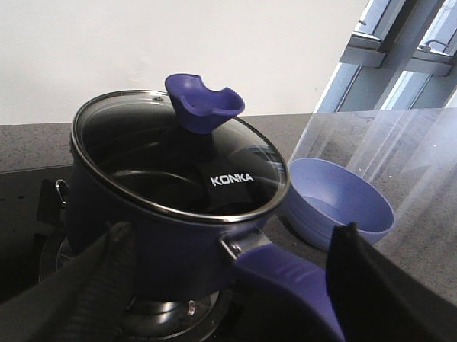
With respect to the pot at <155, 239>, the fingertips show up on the right side of the frame.
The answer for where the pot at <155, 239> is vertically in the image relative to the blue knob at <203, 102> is down.
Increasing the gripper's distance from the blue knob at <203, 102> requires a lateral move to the right.
